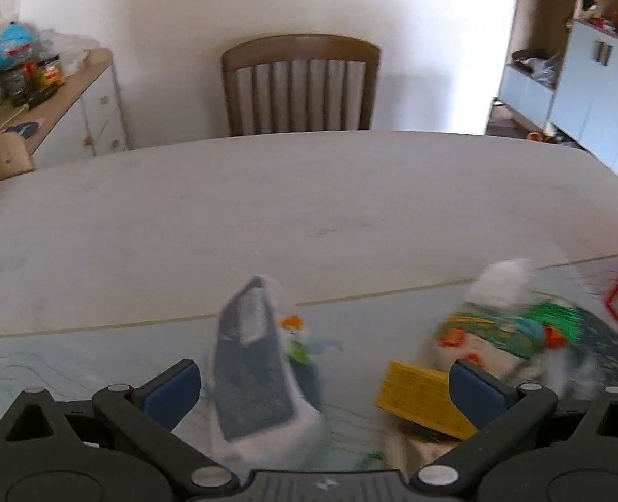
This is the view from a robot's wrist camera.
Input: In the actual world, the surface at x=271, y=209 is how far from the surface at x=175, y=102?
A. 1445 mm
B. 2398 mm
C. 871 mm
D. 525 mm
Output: C
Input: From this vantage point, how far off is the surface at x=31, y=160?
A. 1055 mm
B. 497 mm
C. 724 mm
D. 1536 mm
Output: B
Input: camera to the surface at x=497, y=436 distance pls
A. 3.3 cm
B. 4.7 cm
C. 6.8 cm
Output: C
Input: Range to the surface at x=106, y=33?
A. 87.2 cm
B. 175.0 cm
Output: A
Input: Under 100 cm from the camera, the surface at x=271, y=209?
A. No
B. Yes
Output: B
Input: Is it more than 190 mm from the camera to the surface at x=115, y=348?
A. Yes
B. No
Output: A
